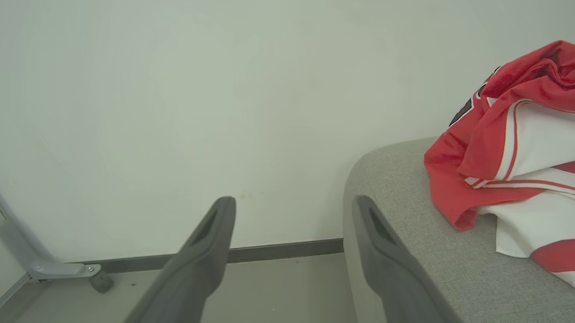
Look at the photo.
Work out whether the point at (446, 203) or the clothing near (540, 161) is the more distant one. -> The point at (446, 203) is the more distant one.
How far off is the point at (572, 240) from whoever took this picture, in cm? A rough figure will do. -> The camera is 23 cm from the point at (572, 240).
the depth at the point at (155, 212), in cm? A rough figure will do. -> Estimated at 77 cm.
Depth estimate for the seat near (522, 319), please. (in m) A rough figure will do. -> The seat near (522, 319) sits about 0.21 m away.
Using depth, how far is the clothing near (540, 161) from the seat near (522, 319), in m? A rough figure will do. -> Best guess: 0.16 m.
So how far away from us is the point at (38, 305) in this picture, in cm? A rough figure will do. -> It's 79 cm away.
